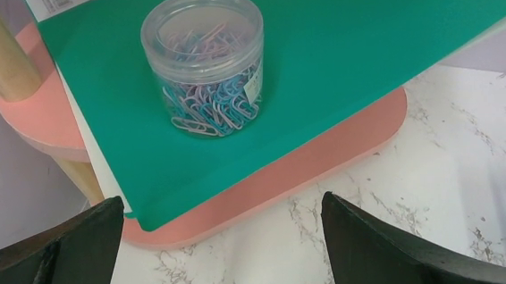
[request] What forward advance puts the fingertips level with the green folder?
[reply] 14.0 centimetres
[request] Would lining up on the green folder mean heading right? True or false?
[reply] true
